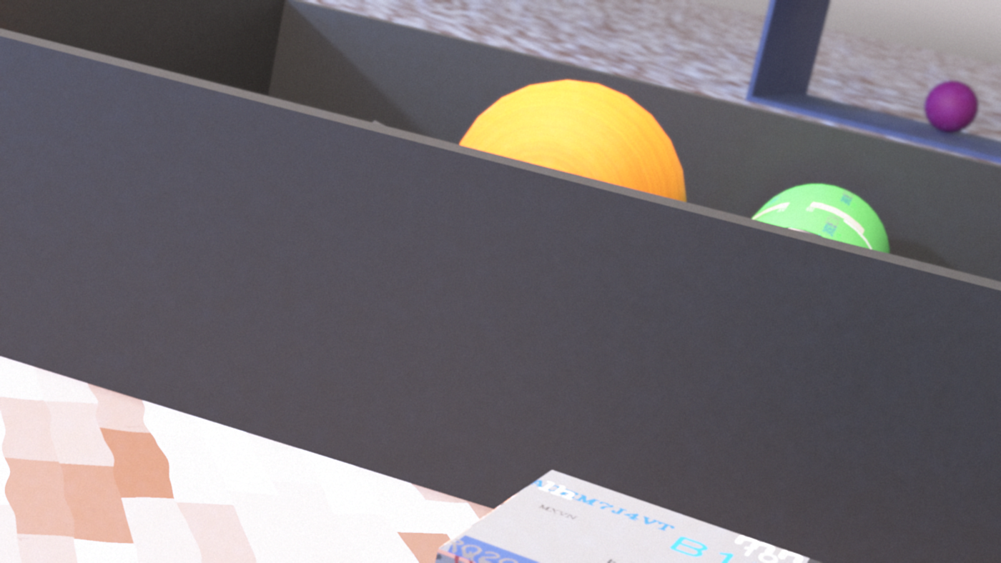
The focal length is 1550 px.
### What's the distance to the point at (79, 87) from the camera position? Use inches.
13.9 in.

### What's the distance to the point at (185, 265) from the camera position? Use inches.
13.9 in.

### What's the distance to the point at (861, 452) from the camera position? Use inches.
12.5 in.

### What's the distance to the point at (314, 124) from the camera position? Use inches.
13.3 in.

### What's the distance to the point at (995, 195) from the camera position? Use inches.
22.7 in.

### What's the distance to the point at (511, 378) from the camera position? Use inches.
13.2 in.

